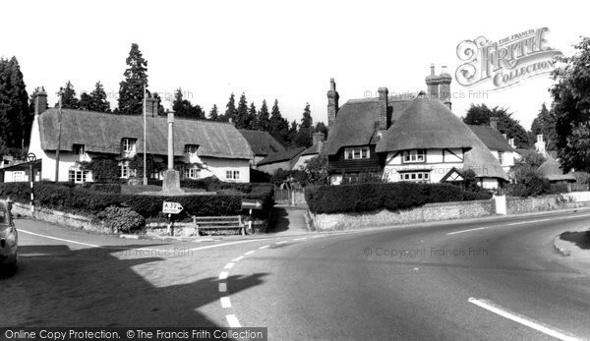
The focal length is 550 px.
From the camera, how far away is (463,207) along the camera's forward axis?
36.2 meters

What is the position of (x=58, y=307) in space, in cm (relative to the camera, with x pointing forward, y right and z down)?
(846, -363, 210)

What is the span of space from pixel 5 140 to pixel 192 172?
122ft

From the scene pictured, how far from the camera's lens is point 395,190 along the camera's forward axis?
3325cm

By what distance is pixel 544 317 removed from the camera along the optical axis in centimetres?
731

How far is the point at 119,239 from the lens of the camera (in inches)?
873

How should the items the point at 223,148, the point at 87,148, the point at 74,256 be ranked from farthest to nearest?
the point at 223,148, the point at 87,148, the point at 74,256

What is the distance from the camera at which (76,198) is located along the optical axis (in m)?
25.7

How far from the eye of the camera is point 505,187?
155 feet

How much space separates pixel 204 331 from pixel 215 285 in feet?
11.2

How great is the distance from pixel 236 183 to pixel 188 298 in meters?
40.7

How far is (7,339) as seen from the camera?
657 cm

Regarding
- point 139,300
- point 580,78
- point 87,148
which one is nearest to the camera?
point 139,300

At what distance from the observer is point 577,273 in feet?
37.9

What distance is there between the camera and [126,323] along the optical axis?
285 inches

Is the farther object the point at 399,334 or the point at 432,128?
the point at 432,128

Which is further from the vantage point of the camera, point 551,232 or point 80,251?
point 551,232

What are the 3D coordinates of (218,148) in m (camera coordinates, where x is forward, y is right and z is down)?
(54.25, -7.50, -2.13)

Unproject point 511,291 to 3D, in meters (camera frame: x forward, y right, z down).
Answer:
(9.30, 3.66, 2.04)

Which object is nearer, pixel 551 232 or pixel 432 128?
pixel 551 232

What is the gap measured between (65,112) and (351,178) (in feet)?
83.7

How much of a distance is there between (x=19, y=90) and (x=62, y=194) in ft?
189

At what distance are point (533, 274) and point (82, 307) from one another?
8.69 metres
